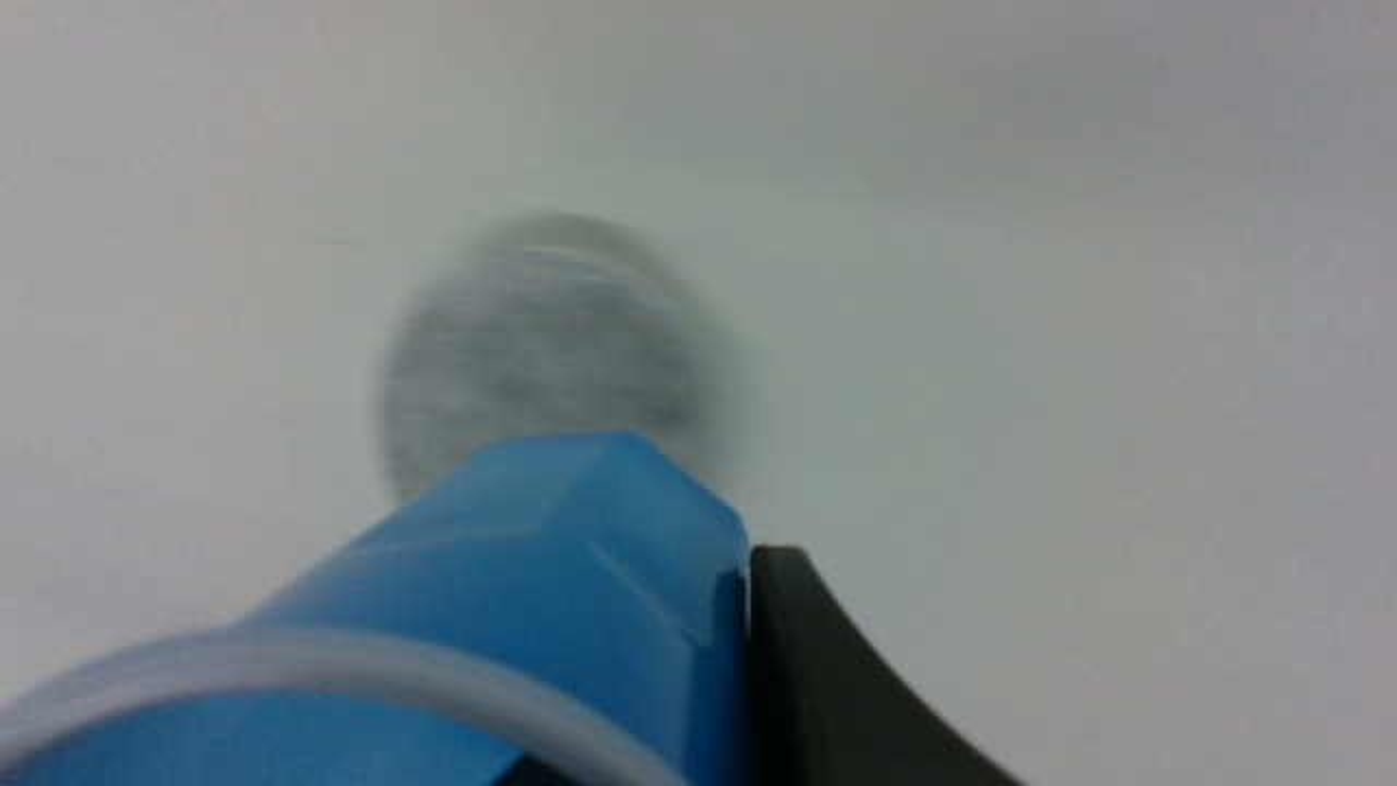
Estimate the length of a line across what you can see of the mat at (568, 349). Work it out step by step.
Physical span ≈ 8.0 cm
Edge pixels: (386, 364), (721, 337)
Span in pixels = √((721 − 386)² + (364 − 337)²) = 336 px
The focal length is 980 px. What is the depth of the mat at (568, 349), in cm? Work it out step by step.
Distance from the camera = focal length × physical span / span in pixels = 980 × 8.0 / 336 = 23.3 cm
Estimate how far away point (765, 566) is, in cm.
11.4
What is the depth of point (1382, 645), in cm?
20.1
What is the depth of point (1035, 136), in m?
0.211
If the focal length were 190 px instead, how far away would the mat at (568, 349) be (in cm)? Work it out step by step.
Distance from the camera = focal length × physical span / span in pixels = 190 × 8.0 / 336 = 4.5 cm
